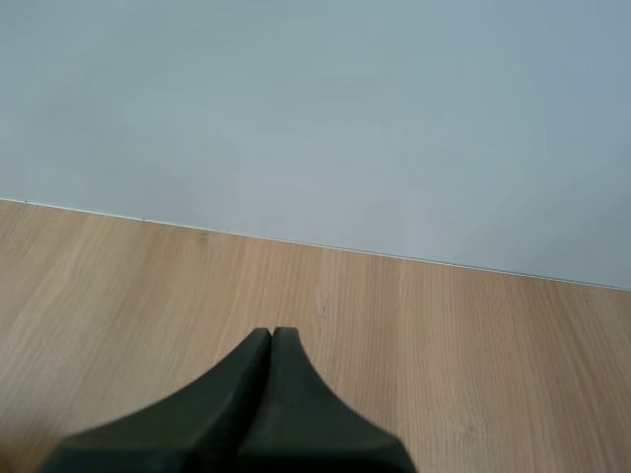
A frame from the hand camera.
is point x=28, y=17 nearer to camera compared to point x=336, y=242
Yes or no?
Yes.
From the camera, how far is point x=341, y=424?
62 mm.
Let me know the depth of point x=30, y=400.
That's 308 mm.
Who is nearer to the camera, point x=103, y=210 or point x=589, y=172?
That's point x=589, y=172.
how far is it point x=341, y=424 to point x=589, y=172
approx 318 mm
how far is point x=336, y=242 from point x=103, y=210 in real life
260 mm or so.
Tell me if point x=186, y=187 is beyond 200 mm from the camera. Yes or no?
Yes.
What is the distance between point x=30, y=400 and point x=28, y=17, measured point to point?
I'd say 287 mm.
